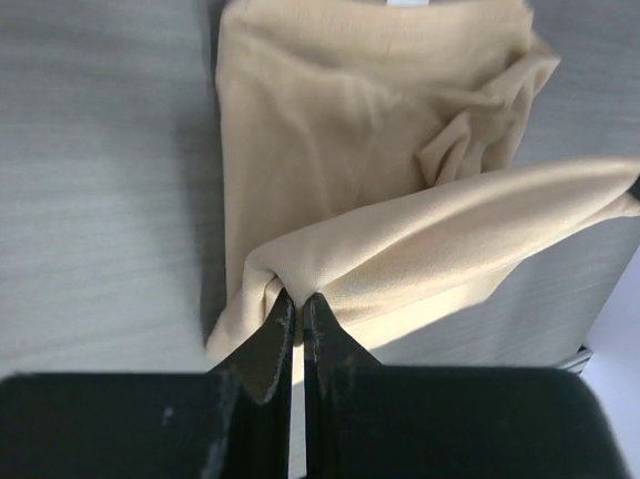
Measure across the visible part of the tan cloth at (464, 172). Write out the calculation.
Physical size ≈ 22.9 cm
Opposite edges: (224, 164), (634, 179)
Size in pixels = √((634 - 224)² + (179 - 164)²) = 410 px
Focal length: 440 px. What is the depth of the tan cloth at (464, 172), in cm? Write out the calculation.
Distance from the camera = focal length · physical size / size in pixels = 440 · 22.9 / 410 = 24.6 cm
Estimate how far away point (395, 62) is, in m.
0.254
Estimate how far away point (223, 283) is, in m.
0.271
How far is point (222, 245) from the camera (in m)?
0.257
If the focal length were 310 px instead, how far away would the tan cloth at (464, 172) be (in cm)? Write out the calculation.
Distance from the camera = focal length · physical size / size in pixels = 310 · 22.9 / 410 = 17.3 cm
